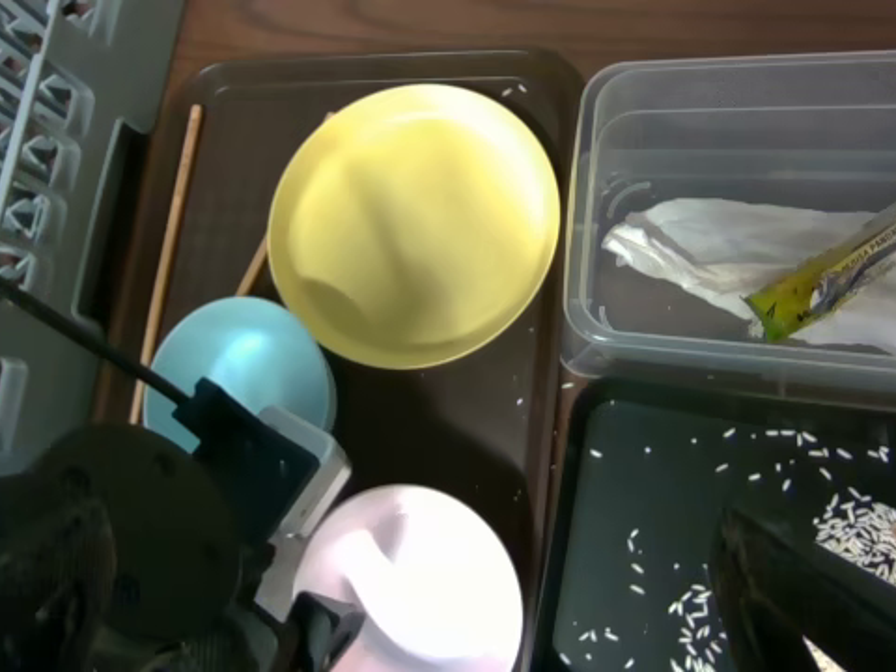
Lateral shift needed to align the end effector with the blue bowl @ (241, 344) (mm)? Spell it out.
One hundred two millimetres left
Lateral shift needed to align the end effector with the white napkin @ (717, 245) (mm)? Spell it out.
One hundred sixty-seven millimetres right
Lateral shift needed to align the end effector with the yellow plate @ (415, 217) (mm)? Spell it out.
Five millimetres right
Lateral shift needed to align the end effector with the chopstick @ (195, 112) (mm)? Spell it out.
One hundred fifty-eight millimetres left
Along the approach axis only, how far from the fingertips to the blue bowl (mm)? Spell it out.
Two hundred sixty-seven millimetres
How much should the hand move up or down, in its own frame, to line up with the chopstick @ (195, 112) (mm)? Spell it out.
Thirty-four millimetres up
